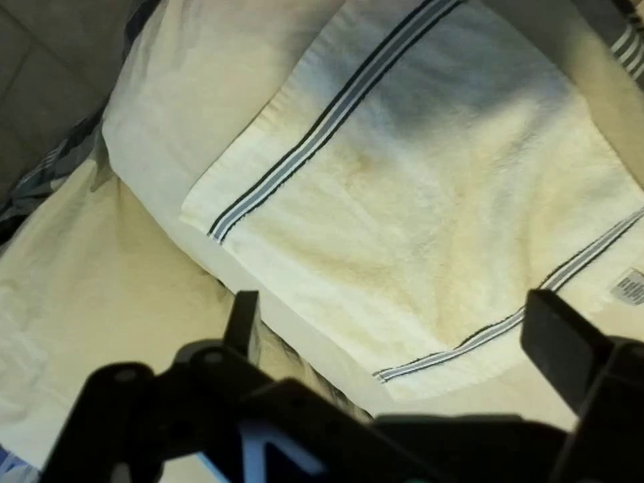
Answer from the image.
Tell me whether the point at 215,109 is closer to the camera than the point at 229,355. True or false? False
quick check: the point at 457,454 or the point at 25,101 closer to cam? The point at 457,454
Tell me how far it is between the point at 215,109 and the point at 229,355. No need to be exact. 308 mm
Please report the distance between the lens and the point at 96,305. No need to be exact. 539 mm
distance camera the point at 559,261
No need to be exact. 394 mm
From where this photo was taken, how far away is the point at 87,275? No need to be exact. 533 mm
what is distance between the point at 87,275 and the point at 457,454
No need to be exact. 528 mm
